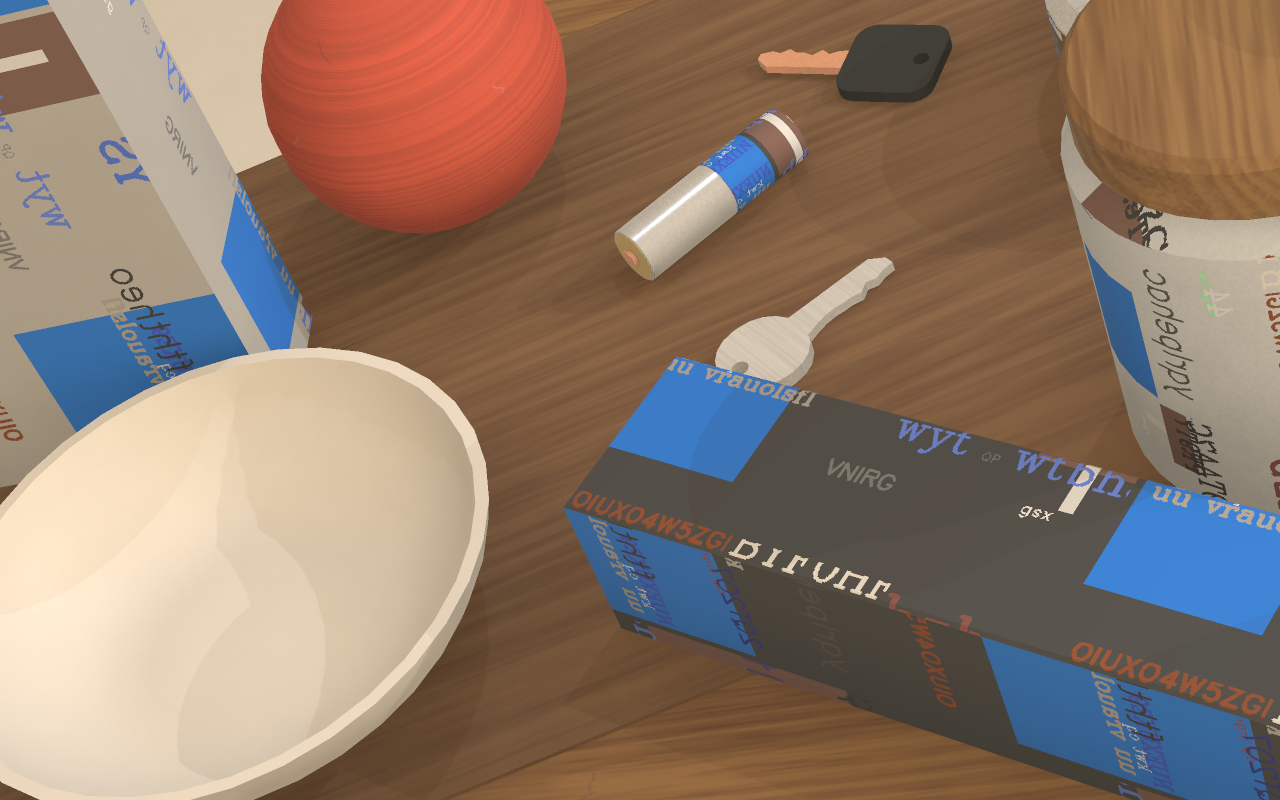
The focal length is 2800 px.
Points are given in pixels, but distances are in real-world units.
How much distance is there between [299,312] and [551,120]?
0.08 metres

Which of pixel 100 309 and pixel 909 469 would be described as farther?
pixel 100 309

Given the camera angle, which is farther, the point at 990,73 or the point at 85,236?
the point at 990,73

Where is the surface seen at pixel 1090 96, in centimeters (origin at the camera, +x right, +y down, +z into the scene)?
(8.2, -5.5, 50.7)

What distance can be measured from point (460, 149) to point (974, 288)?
0.12 metres

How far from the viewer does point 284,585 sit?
61.9 cm

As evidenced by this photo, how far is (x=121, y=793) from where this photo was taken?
0.58 m

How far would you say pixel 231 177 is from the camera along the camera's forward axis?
65.0 centimetres

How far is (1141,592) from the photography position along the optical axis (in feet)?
1.64

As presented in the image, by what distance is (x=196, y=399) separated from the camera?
2.093 ft

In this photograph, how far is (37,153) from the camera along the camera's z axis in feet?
1.97

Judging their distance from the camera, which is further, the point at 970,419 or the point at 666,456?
the point at 970,419

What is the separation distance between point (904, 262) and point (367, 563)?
0.457 feet

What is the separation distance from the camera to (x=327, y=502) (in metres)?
0.63

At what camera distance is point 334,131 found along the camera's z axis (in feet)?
2.13

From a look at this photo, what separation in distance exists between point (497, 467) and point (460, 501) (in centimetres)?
3.2

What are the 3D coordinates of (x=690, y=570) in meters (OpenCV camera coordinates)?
(0.010, 0.033, 0.548)
